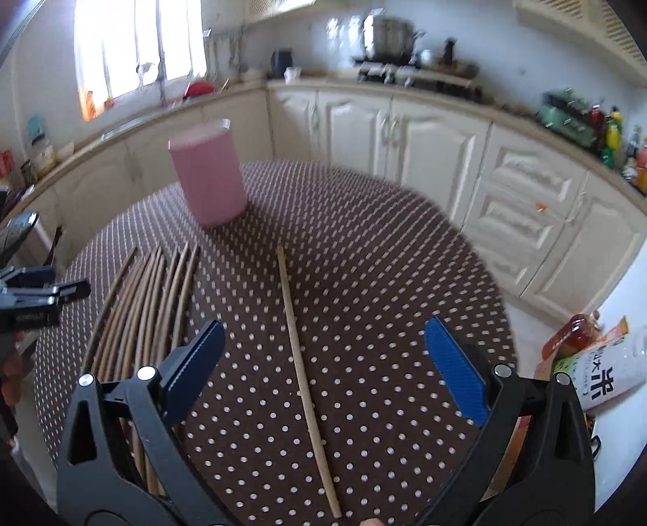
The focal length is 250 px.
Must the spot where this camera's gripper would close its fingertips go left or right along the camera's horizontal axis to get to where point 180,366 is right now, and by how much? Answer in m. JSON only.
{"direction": "left", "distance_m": 0.055}

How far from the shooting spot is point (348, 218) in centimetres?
30.8

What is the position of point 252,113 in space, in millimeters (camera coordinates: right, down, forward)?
(-457, -883, 1389)

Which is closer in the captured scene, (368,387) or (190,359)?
(190,359)

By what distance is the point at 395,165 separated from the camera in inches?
43.16

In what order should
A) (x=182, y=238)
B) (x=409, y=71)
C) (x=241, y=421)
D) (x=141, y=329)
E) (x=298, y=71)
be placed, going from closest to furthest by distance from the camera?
(x=241, y=421), (x=141, y=329), (x=182, y=238), (x=409, y=71), (x=298, y=71)

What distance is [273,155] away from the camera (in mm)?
1688

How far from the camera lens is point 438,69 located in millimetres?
798

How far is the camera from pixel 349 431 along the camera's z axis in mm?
132

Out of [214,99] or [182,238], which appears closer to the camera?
[182,238]

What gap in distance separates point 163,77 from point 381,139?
154.6 cm

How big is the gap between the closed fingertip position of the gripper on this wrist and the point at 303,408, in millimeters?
75

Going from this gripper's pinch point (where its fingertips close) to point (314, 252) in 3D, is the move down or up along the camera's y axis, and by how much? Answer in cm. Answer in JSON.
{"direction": "up", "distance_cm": 3.6}

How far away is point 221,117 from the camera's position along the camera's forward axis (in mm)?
1235

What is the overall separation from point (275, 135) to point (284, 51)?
2.458ft

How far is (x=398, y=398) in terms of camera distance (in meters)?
0.15

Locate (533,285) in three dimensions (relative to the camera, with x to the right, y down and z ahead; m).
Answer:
(1.008, 0.162, 0.887)

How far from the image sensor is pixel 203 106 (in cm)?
109.9

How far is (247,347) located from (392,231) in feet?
0.65

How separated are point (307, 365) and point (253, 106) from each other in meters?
1.62

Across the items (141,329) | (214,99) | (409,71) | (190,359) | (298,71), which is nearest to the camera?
(190,359)

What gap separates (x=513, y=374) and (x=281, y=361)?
0.15m

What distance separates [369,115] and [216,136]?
987 mm

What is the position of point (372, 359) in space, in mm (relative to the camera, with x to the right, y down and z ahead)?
(36, 80, 173)

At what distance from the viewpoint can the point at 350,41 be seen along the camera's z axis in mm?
1308

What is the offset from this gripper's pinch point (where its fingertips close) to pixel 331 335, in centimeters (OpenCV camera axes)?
(0.5, 3.0, 6.3)

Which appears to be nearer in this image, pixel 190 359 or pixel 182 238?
pixel 190 359
